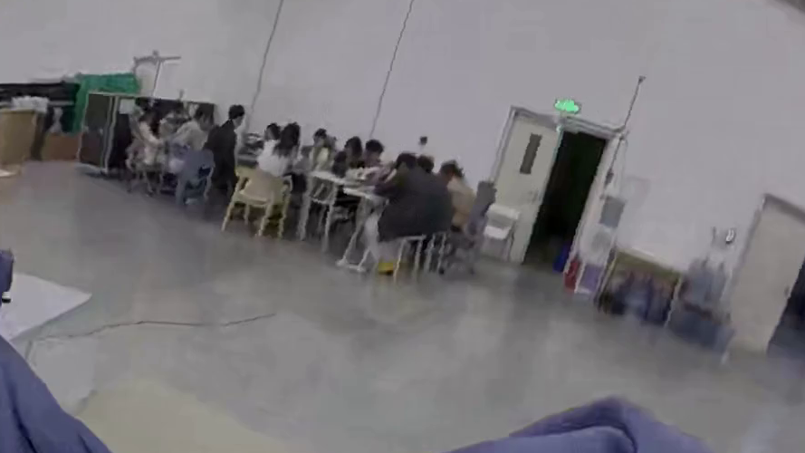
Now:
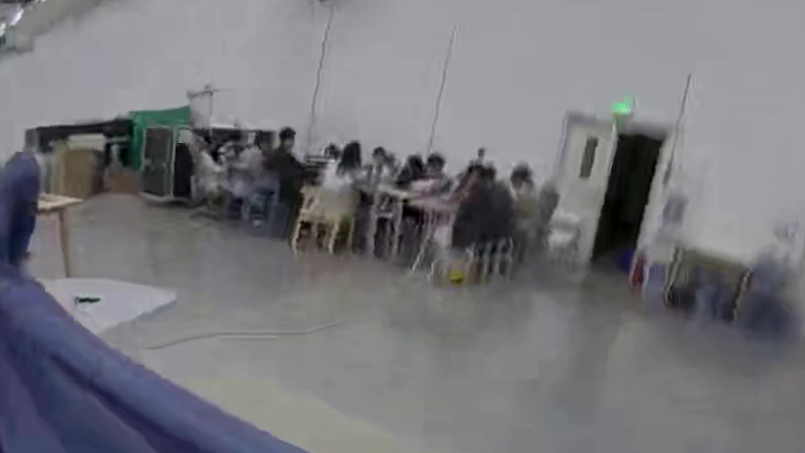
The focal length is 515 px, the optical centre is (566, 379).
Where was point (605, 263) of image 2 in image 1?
[538, 262]
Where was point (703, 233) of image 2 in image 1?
[639, 237]
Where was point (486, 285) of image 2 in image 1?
[417, 279]
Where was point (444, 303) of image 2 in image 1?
[372, 297]
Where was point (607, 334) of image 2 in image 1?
[535, 336]
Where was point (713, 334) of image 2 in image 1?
[642, 340]
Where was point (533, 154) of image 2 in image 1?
[473, 147]
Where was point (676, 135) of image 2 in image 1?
[621, 137]
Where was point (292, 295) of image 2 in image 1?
[218, 282]
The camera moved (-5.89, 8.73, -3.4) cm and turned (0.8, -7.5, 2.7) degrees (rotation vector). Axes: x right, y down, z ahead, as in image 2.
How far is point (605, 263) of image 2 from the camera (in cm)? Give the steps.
Match in image 1: (538, 262)
Lens distortion: small
Without the rotation = (538, 262) rotated by (-0.8, 7.5, -2.7) degrees = (600, 269)
Disparity in y = 269 - 263 = 6 px, too small to triangulate
Estimated depth: about 745.5 cm
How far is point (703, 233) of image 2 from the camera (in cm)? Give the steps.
Match in image 1: (639, 237)
Lens distortion: small
Without the rotation = (639, 237) rotated by (-0.8, 7.5, -2.7) degrees = (702, 236)
Disparity in y = 236 - 233 = 3 px, too small to triangulate
Estimated depth: about 659.2 cm
